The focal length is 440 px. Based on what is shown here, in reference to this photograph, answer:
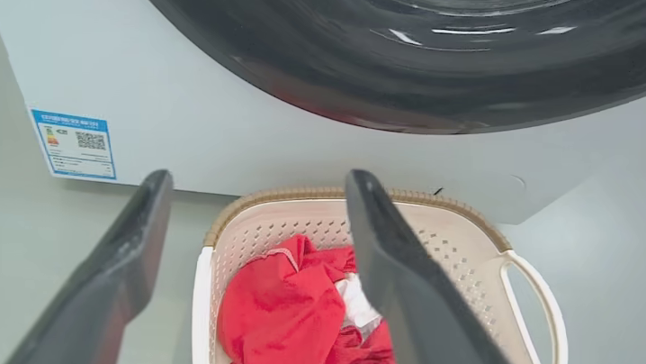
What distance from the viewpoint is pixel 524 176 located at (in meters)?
0.511

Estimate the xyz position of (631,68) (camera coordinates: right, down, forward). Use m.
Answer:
(0.230, -0.085, 0.358)

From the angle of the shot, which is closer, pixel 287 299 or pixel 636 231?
pixel 287 299

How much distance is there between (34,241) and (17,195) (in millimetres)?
57

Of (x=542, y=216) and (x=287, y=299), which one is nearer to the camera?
(x=287, y=299)

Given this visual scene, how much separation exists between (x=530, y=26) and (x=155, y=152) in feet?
1.066

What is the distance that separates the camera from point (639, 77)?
0.360m

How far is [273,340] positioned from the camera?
1.246ft

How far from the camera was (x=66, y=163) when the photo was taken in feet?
1.336

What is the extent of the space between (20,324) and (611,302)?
77.0cm

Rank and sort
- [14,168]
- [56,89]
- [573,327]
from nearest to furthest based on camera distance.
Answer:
[56,89], [14,168], [573,327]

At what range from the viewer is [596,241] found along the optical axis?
75.7cm

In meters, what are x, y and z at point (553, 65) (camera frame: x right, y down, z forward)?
(0.173, -0.088, 0.356)

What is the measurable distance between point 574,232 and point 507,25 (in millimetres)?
522

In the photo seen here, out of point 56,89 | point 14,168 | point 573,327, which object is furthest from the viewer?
point 573,327

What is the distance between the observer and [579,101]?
1.220 ft

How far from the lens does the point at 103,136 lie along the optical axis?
37.2 centimetres

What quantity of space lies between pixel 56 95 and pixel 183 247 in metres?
0.217

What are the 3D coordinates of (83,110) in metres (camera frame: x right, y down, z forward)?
(-0.196, -0.059, 0.337)

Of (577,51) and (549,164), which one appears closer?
(577,51)

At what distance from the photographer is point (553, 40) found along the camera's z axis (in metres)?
0.346

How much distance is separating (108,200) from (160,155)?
117 mm

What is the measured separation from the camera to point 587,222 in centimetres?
77.3
